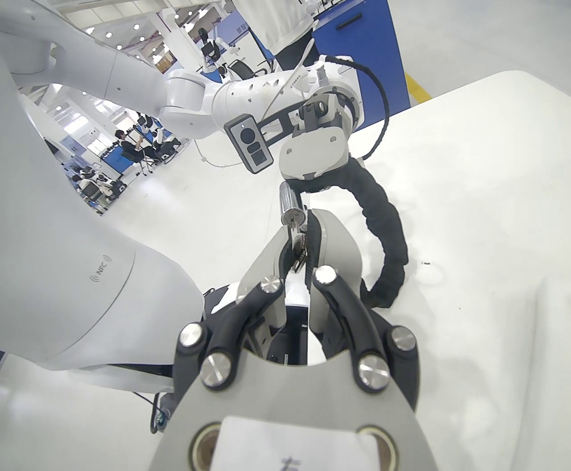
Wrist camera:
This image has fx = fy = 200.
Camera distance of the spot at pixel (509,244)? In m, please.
0.294

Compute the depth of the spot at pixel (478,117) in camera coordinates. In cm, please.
44.7

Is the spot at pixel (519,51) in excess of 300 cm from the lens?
No.

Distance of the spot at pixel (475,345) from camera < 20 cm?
No.

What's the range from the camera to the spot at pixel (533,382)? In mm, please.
214

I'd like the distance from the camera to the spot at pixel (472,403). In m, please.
0.228

